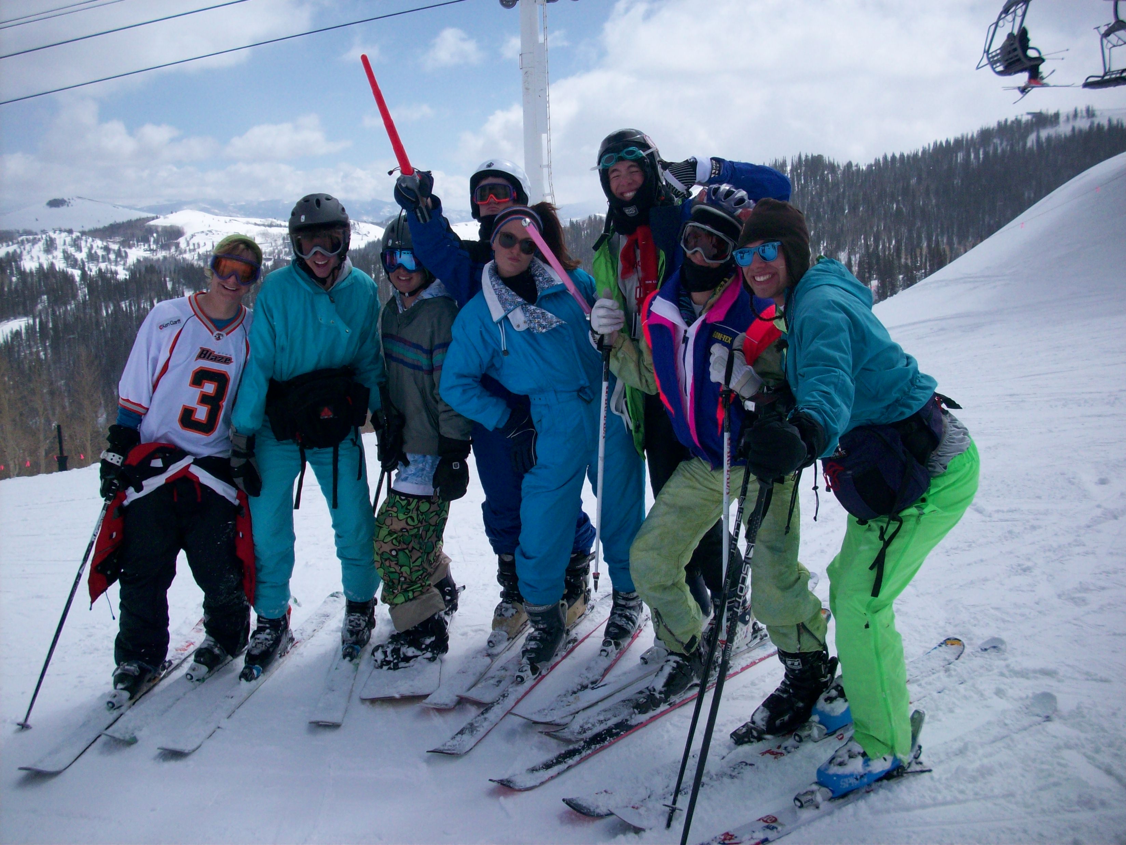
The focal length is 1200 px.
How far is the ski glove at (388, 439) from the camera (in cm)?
462.0
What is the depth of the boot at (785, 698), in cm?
357.9
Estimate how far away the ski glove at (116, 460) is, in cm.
423.2
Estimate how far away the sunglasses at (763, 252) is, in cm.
342.0
